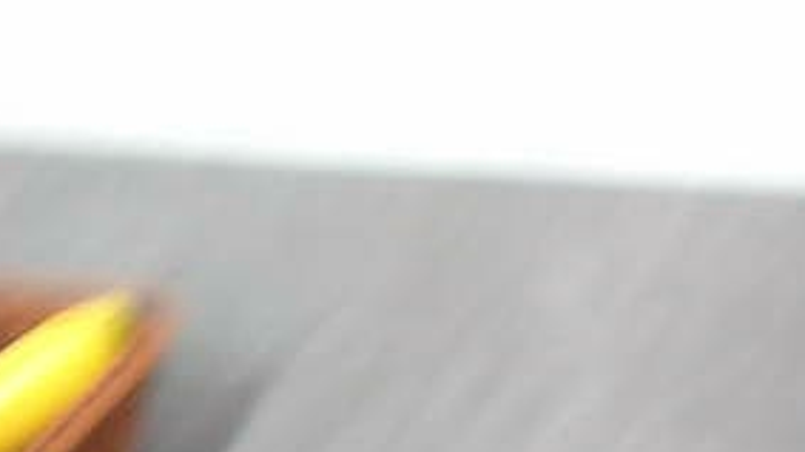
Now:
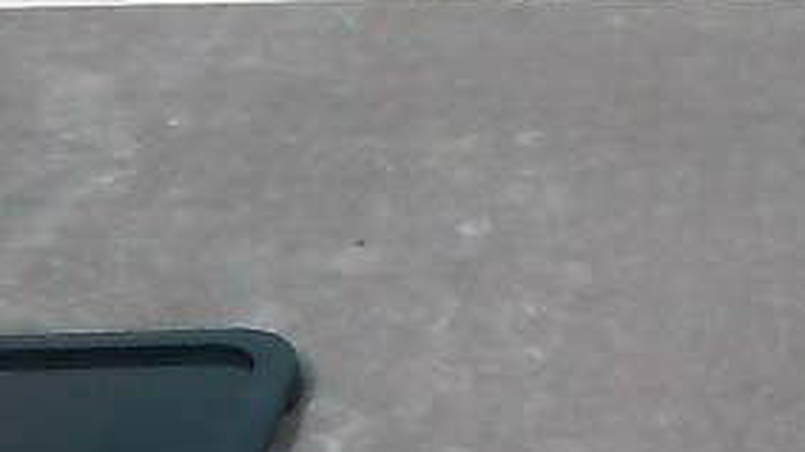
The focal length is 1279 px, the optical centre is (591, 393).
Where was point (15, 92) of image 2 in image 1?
[511, 279]
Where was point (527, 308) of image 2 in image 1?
out of view
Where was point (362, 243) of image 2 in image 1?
out of view
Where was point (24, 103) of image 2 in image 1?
[518, 294]
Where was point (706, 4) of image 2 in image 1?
out of view
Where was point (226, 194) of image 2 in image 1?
[685, 431]
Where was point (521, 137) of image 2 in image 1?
out of view
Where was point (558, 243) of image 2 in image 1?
out of view
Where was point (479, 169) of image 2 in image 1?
out of view
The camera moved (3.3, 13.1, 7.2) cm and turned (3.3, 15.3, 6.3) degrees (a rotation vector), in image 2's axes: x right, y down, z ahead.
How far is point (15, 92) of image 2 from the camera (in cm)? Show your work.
Same point in image 1: (511, 279)
Lens distortion: small
Without the rotation = (511, 279) rotated by (-3.3, -15.3, -6.3) degrees = (146, 378)
Parallax in y = 378 - 92 = 286 px
Pixels from centre = 378 - 393 = -15 px
Depth = (focal length * move down - pixels from centre * move ahead) / parallax = (1279 * 13.1 - (-15) * 7.2) / 286 = (16754.9 - (-108)) / 286 = 16862.9 / 286 = 59.0 cm
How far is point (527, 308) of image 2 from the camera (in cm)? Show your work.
Same point in image 1: out of view, so can't triangulate
Depth ~ 41.6 cm
